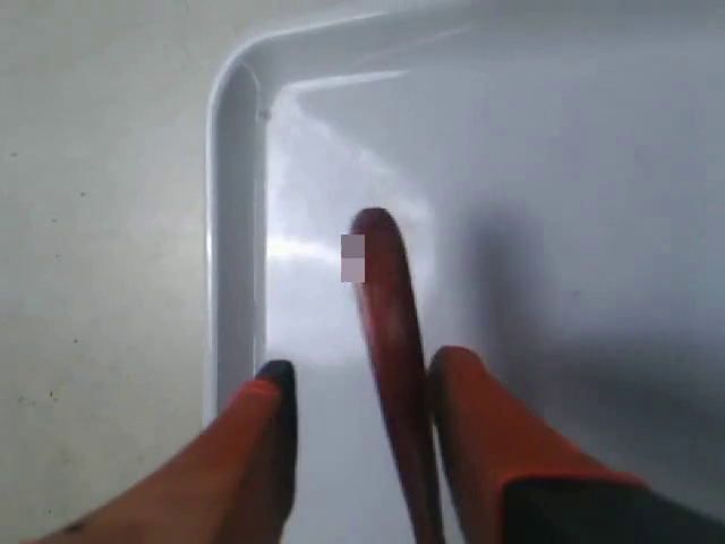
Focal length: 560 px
Operator: Does the tray located at (235, 170) appear on the left or right relative to the tool tip?
Robot: left
Operator: find the forward offset of the tray located at (235, 170) from the fingertips along the gripper's pointing direction
Answer in centimetres.
Robot: about 8.8 cm
Operator: How far would the fingers have to move in a straight line to touch the spoon located at (391, 312) (centimetres)?
Robot: about 3.0 cm
